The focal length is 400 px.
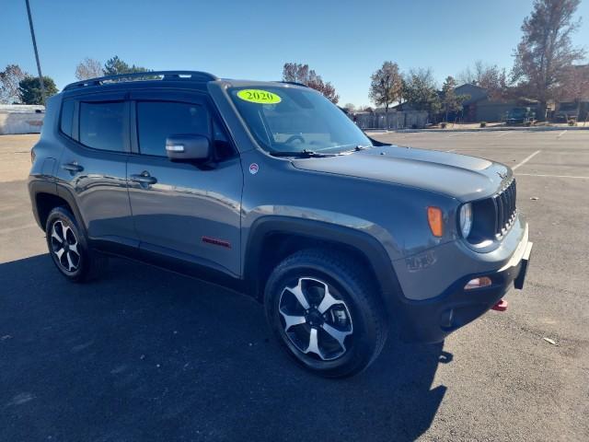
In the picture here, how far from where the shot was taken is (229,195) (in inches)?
109

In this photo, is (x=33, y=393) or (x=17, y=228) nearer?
(x=33, y=393)

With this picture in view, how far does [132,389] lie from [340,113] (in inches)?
118

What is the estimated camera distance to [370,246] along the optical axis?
7.36ft

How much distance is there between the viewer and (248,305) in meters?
3.82

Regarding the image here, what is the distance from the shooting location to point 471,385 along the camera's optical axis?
8.50 ft

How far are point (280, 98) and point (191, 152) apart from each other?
1141 mm

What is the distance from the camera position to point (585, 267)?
170 inches

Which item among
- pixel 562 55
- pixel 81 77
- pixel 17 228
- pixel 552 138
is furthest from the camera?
pixel 81 77

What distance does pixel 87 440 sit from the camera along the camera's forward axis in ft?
7.25

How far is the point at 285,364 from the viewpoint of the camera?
2873mm

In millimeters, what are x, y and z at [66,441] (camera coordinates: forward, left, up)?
(2209, 1268, -1227)

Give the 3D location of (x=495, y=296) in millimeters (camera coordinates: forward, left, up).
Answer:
(2285, -1158, -437)

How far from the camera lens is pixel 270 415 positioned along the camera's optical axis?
238cm

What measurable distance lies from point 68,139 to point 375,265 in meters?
3.43

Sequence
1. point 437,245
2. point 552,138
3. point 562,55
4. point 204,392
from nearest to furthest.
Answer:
point 437,245
point 204,392
point 552,138
point 562,55

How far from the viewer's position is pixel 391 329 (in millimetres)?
3309

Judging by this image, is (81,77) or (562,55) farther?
(81,77)

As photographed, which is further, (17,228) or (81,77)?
(81,77)

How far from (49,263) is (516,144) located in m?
21.7

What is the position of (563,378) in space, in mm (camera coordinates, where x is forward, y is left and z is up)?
(2598, -1763, -1034)

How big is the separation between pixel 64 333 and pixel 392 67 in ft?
208

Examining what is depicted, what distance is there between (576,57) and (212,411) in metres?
61.0
